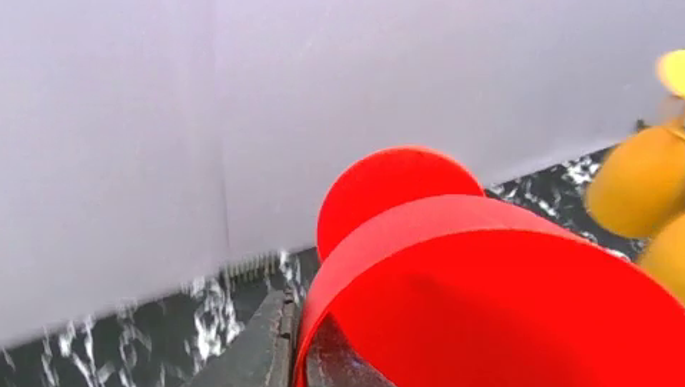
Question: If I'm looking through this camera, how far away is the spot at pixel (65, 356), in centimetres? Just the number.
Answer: 67.3

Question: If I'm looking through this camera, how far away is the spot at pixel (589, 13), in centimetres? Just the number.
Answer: 79.6

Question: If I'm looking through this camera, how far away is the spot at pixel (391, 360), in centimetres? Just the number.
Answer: 13.1

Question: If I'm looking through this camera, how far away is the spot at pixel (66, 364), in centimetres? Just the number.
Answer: 66.5

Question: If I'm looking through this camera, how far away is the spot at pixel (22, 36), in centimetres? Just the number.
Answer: 48.3

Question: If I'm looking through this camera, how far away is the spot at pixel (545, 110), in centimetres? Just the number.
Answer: 88.3

